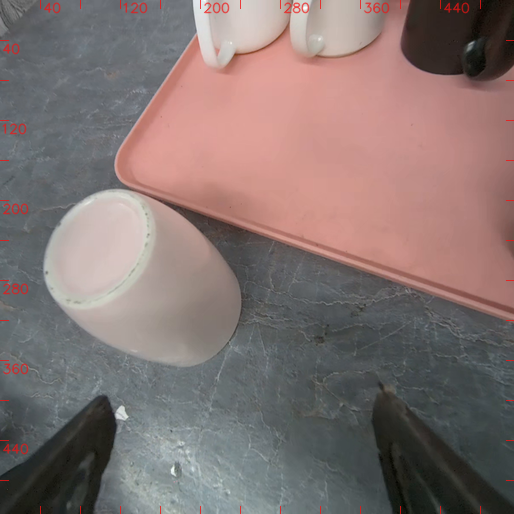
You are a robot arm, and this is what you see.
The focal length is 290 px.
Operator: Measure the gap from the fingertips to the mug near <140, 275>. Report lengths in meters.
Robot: 0.061 meters.
